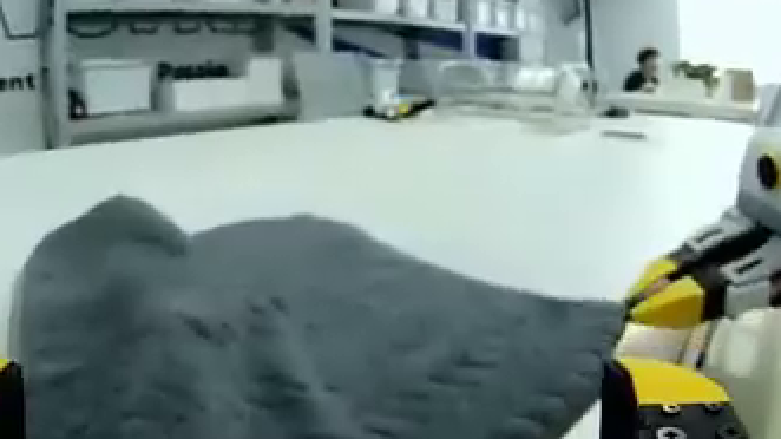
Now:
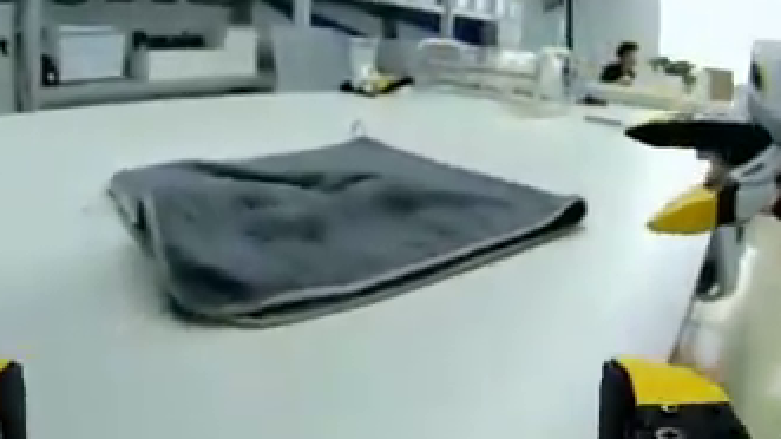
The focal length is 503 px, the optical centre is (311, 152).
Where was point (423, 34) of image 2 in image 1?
[444, 53]
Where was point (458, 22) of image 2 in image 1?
[480, 38]
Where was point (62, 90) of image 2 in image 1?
[90, 123]
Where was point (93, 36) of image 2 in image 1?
[118, 69]
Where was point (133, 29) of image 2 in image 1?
[157, 61]
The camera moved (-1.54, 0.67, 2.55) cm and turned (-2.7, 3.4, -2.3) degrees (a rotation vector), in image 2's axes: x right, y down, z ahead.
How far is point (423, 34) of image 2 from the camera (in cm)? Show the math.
Same point in image 1: (444, 53)
Lens distortion: small
Without the rotation = (444, 53) rotated by (2.7, -3.4, 2.3) degrees = (418, 35)
Disparity in x = 418 - 423 = -5 px, too small to triangulate
Estimated depth ≈ 455.3 cm
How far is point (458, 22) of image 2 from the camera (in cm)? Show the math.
Same point in image 1: (480, 38)
Lens distortion: too large to triangulate
Estimated depth ≈ 469.7 cm
